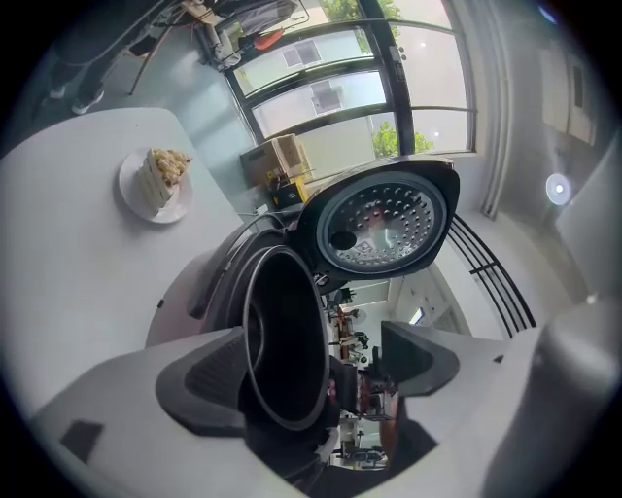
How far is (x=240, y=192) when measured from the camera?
158.7cm

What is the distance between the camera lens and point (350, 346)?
5.15 m

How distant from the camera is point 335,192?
0.18 metres

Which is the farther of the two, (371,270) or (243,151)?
(243,151)

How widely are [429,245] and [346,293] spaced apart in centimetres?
460.8

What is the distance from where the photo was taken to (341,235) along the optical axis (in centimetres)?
24.9

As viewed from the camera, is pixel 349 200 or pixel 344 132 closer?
pixel 349 200

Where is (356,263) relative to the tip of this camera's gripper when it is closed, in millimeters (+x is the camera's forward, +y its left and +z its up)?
(187, -78, 30)

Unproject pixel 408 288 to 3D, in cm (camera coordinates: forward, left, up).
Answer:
(399.9, -288.6, -111.5)

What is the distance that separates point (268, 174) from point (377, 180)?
2.01 m

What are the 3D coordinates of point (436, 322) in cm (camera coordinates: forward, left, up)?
(220.7, -237.8, -136.9)

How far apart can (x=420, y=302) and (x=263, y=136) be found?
5006 mm

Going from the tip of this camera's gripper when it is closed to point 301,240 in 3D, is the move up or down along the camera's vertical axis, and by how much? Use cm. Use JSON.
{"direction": "up", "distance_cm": 7.3}

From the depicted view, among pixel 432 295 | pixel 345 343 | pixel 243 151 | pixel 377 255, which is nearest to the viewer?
pixel 377 255

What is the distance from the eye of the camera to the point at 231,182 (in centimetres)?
146.8

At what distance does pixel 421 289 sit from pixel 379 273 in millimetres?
3817

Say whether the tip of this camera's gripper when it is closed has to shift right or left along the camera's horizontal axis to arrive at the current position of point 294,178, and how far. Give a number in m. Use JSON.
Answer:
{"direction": "left", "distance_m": 0.322}

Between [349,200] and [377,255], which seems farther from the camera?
[377,255]

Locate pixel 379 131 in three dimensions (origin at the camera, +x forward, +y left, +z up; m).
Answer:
(2.042, -1.147, 2.123)

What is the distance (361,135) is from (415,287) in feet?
12.42

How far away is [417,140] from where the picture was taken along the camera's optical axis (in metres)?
2.04

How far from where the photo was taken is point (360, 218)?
0.739ft

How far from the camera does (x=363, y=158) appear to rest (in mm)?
2387

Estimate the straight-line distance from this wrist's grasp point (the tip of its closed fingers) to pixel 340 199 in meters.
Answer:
0.15

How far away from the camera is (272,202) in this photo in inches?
90.10

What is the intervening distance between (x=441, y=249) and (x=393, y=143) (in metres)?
2.09

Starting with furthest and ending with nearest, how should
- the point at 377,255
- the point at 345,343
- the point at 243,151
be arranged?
1. the point at 345,343
2. the point at 243,151
3. the point at 377,255
